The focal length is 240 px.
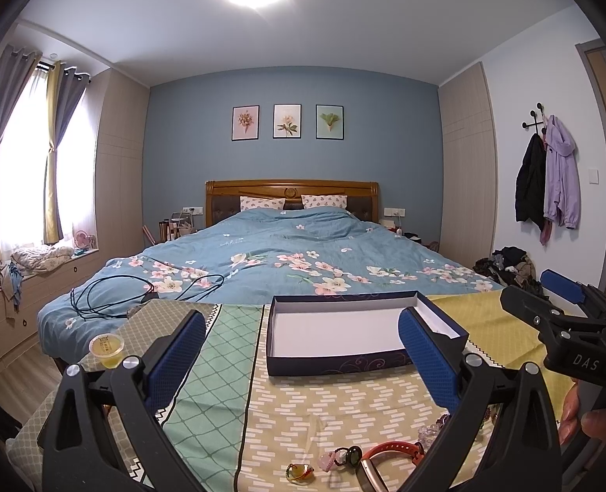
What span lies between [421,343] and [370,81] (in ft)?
9.781

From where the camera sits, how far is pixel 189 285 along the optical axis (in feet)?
2.664

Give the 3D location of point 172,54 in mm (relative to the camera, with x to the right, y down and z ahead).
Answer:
(-1330, -1941, 1590)

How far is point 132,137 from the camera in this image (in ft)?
6.837

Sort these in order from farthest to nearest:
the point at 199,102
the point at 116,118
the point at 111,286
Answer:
the point at 199,102, the point at 116,118, the point at 111,286

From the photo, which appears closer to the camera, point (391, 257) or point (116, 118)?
point (391, 257)

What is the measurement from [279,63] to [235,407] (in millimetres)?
2955

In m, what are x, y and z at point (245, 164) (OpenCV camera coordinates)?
(-0.617, -0.873, 2.422)

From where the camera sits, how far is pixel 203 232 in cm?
169.8

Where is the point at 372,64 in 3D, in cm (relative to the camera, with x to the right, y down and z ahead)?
(77.6, -201.9, 204.1)

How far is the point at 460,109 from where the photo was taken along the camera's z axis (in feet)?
6.186

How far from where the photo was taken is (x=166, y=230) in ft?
7.446

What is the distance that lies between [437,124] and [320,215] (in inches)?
75.30

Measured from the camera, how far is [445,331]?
34.8 centimetres

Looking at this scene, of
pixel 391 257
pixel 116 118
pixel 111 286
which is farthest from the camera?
pixel 116 118

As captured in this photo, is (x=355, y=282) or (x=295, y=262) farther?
(x=295, y=262)

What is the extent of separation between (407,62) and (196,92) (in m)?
2.425

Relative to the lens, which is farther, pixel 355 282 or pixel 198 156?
pixel 198 156

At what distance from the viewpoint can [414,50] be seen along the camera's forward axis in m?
1.585

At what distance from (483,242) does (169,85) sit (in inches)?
155.09

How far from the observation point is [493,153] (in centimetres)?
154.5

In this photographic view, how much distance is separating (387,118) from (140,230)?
3208mm

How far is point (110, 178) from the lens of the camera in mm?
1846
